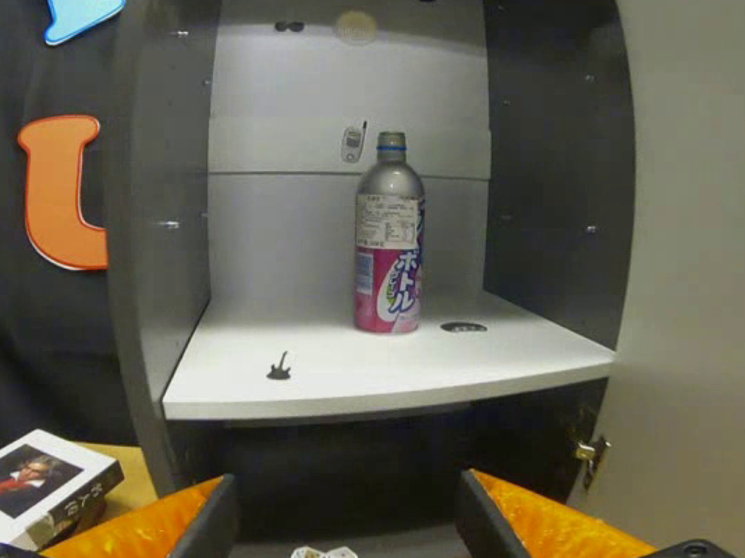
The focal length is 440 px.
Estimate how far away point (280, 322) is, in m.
0.412
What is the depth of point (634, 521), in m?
0.265
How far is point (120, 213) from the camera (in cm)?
19.7
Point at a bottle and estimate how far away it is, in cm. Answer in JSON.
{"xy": [387, 234], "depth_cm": 37.0}
